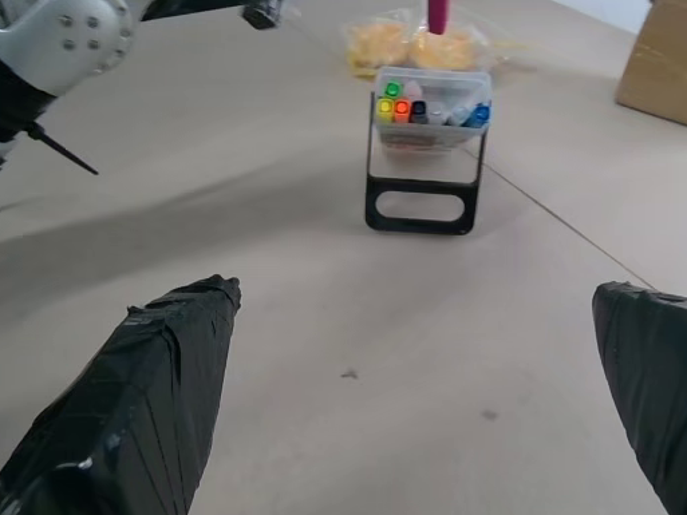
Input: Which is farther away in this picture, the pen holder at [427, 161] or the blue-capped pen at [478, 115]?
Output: the pen holder
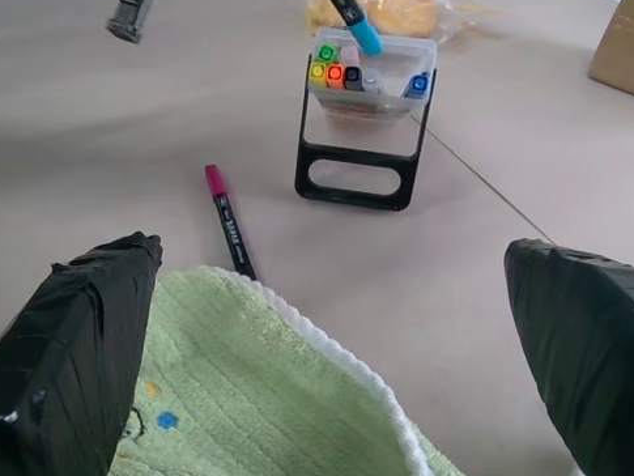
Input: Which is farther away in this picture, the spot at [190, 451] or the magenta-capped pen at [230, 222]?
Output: the magenta-capped pen at [230, 222]
